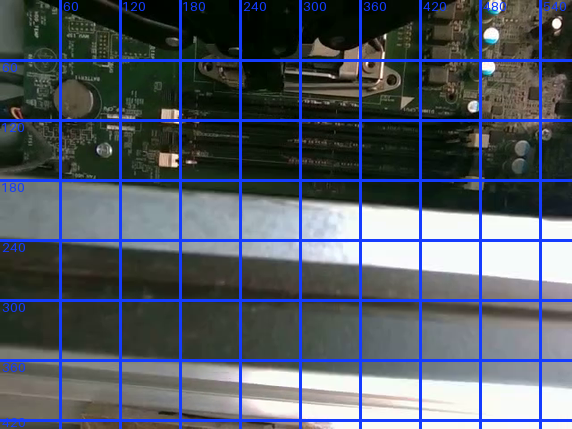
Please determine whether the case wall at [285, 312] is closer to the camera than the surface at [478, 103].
Yes
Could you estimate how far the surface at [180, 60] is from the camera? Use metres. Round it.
0.18 m
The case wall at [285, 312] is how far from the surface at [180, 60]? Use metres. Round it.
0.18 m
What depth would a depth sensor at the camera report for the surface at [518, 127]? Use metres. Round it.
0.18 m
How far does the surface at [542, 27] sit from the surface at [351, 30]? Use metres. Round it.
0.14 m
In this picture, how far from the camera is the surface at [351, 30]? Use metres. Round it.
0.10 m
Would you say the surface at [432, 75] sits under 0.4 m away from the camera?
Yes
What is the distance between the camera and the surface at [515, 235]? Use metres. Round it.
0.04 m
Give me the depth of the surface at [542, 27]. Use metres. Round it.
0.17 m
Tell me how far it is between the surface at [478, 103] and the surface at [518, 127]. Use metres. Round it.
0.03 m
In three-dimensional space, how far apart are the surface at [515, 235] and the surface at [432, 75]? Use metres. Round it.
0.16 m
